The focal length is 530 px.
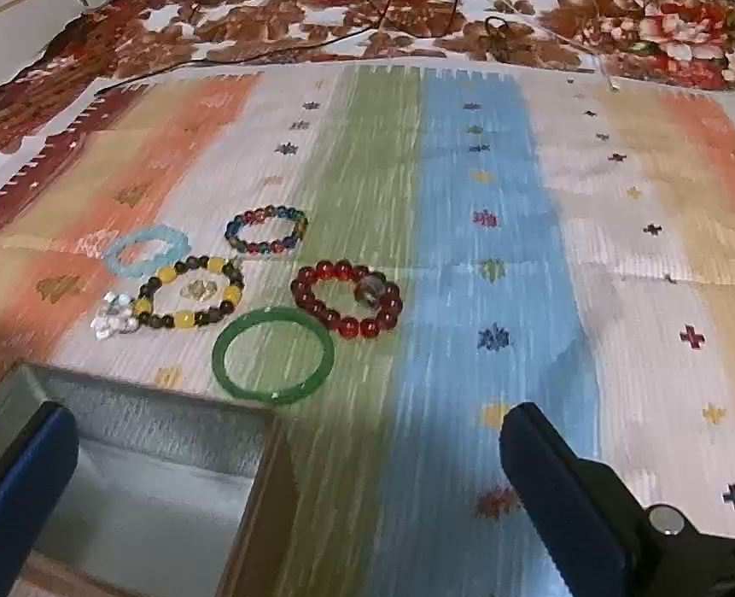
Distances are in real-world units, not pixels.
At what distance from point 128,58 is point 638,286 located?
0.869 metres

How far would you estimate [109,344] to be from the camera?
12.58 inches

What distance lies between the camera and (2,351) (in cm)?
30.9

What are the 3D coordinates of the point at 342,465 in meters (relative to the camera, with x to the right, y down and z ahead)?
(-0.011, 0.085, 0.260)

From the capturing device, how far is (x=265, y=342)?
32.3cm

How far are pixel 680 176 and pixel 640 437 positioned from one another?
12.53 inches

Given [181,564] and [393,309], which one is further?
[393,309]

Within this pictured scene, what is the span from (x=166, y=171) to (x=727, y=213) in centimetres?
55.3

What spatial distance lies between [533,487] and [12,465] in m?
0.099

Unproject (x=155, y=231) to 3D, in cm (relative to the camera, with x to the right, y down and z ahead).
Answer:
(-17.9, -5.7, 41.8)

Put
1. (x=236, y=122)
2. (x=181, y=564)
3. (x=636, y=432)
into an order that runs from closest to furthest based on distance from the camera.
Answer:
(x=181, y=564) → (x=636, y=432) → (x=236, y=122)

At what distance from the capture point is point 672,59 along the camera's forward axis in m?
0.702

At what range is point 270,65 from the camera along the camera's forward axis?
2.339 ft

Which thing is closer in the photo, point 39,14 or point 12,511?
point 12,511

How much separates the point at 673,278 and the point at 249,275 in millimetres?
317

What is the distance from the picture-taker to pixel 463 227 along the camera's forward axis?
40.1cm

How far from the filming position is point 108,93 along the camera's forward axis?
0.696m

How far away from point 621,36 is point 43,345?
36.49 inches

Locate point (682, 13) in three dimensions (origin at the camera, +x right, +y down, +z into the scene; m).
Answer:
(0.589, -0.486, 0.712)

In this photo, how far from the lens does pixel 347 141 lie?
0.518 m

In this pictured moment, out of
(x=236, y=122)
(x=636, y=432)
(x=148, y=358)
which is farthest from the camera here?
(x=236, y=122)

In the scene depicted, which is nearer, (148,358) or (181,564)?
(181,564)

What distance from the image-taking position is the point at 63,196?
1.554 feet
